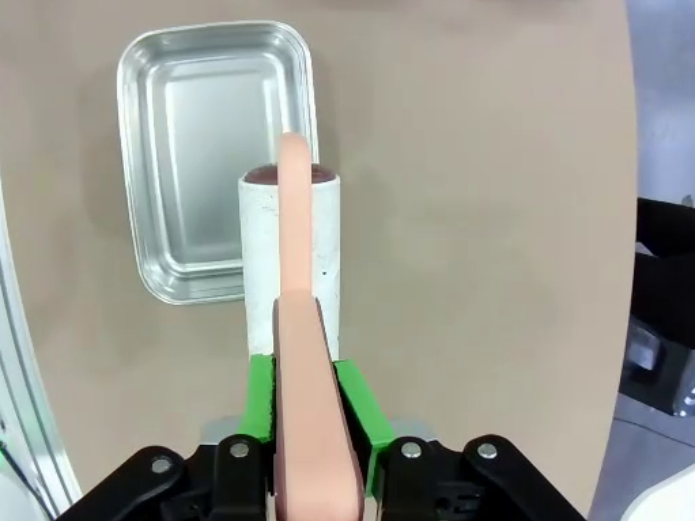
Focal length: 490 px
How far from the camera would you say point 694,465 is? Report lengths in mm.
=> 637 millimetres.
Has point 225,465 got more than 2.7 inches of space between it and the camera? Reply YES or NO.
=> YES.
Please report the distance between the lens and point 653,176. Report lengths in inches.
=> 56.4 inches.
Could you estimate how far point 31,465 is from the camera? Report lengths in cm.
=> 50.9 centimetres.
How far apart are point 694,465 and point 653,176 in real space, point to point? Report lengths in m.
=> 1.108 metres.
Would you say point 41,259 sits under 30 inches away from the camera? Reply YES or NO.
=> YES.
